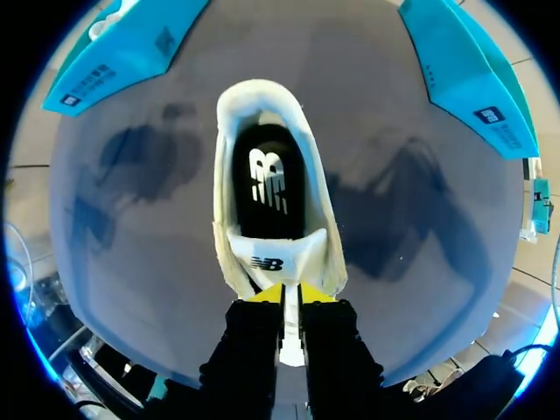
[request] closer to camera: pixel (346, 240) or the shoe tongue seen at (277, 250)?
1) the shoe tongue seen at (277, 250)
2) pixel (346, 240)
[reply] 1
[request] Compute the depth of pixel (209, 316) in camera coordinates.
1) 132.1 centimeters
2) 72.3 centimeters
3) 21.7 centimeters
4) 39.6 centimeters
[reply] 3
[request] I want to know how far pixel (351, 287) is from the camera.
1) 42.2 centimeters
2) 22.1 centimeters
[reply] 2
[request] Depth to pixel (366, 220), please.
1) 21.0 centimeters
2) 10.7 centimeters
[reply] 1
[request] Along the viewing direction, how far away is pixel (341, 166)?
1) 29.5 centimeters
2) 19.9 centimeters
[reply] 2
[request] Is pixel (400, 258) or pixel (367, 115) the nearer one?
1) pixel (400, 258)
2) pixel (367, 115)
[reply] 2
